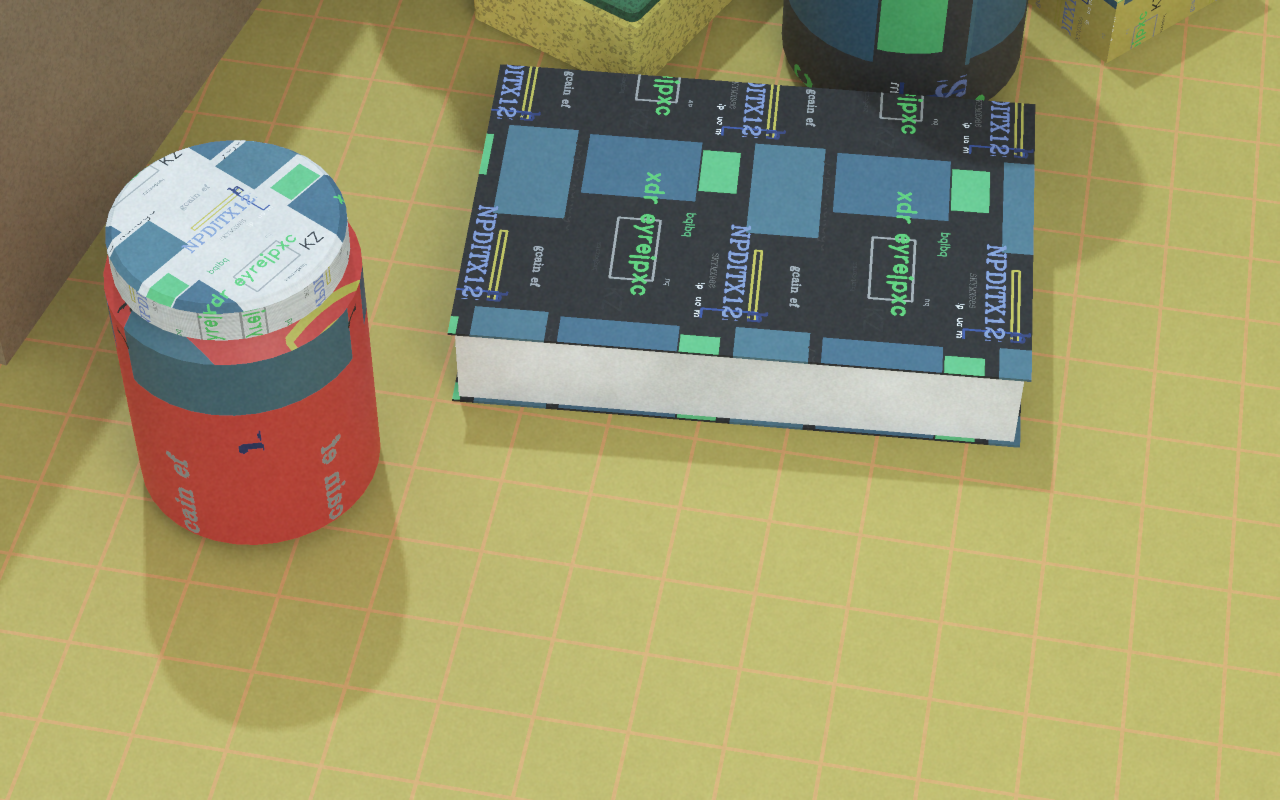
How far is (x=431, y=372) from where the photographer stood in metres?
0.894

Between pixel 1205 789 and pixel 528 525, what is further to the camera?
pixel 528 525

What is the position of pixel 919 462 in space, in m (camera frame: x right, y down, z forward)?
(0.087, 0.020, 0.872)

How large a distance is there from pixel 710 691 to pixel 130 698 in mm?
169

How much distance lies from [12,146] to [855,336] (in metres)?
0.266

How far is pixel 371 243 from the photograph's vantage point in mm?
931

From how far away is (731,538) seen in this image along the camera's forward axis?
0.852 m

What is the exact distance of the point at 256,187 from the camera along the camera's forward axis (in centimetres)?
79.6

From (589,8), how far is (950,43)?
125mm

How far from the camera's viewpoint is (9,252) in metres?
0.875

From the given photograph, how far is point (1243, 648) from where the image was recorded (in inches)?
32.53

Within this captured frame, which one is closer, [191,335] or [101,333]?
[191,335]

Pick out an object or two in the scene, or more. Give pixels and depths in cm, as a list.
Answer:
- jar [243,341]: 77.8 cm

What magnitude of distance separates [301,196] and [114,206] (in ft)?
0.174

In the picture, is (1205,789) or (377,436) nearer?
(1205,789)

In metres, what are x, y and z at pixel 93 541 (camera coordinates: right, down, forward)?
(-0.167, 0.043, 0.849)

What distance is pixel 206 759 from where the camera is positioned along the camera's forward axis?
0.798 metres

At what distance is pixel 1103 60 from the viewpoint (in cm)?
99.1
